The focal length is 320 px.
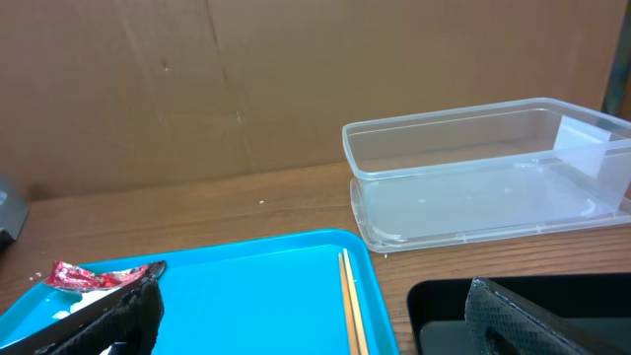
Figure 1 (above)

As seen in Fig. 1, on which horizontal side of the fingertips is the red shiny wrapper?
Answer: left
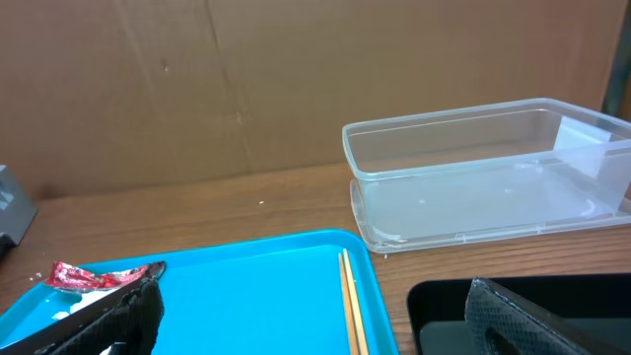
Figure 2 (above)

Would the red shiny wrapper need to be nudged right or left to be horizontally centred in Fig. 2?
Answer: right
